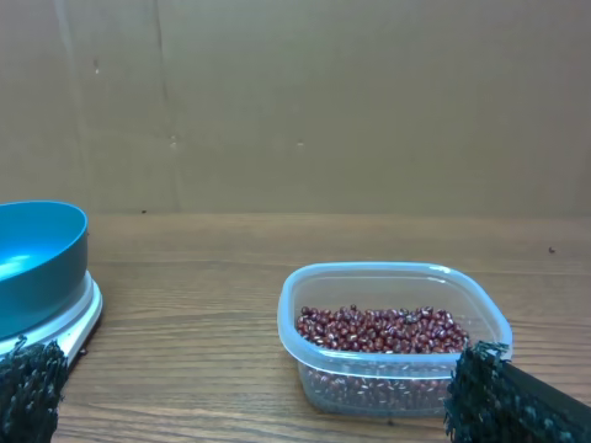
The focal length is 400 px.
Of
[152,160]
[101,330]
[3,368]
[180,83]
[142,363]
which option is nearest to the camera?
[3,368]

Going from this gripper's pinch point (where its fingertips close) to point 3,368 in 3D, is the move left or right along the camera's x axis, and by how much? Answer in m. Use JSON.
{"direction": "left", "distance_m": 0.047}

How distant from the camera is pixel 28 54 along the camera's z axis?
0.53 meters

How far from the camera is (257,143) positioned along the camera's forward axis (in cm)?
58.8

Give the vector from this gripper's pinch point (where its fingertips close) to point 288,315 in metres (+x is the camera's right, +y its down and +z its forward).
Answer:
(0.003, 0.034, 0.196)

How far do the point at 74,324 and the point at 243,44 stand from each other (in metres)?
0.40

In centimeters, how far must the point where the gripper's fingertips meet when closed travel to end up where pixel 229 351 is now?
27.9

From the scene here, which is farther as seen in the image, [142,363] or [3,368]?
[142,363]

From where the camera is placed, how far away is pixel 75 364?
335mm

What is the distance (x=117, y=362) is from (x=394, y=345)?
0.23 m

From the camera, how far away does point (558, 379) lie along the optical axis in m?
0.34

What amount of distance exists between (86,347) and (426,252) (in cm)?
40.4

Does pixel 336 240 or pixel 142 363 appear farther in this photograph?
pixel 336 240

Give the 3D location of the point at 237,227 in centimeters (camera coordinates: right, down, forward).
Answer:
(-8.7, 0.8, 58.7)

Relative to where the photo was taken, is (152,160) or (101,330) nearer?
(101,330)

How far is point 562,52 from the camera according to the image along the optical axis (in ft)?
1.75

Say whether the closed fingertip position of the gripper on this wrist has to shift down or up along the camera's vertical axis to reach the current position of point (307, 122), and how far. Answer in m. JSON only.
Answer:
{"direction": "up", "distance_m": 0.176}

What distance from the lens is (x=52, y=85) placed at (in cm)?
54.9

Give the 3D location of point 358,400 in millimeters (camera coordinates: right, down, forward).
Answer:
(44, 125, 283)

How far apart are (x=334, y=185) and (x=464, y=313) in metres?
0.32

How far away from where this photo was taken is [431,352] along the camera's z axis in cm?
30.8

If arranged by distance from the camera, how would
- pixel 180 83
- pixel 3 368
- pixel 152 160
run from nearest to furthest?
pixel 3 368 < pixel 180 83 < pixel 152 160

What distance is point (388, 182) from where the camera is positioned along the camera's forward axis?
61.4cm

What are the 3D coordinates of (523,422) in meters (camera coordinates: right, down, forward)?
(0.041, 0.036, 0.075)

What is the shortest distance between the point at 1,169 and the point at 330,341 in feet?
1.99

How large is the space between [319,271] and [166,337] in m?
0.16

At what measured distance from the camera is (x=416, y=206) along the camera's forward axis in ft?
2.07
